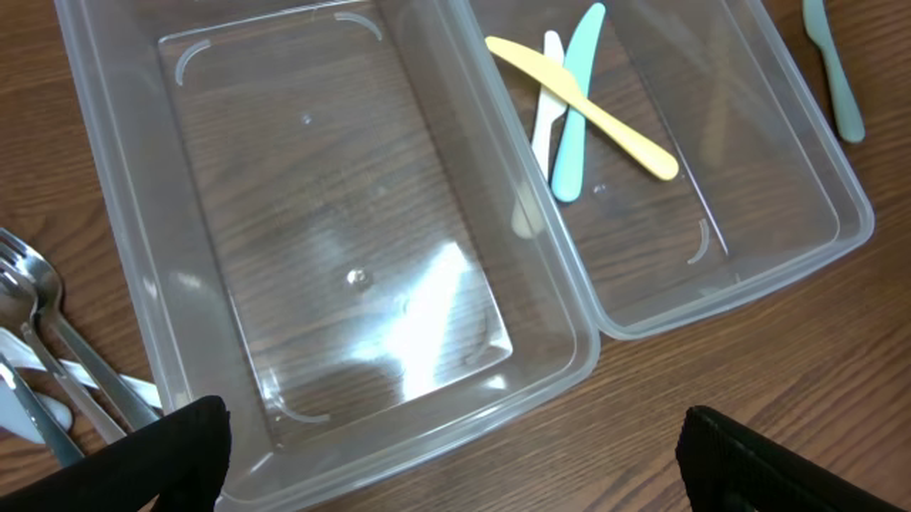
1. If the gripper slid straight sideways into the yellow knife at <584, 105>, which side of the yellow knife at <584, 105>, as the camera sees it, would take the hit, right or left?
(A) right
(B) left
B
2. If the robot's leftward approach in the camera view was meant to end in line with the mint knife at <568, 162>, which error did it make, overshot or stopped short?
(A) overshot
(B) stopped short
A
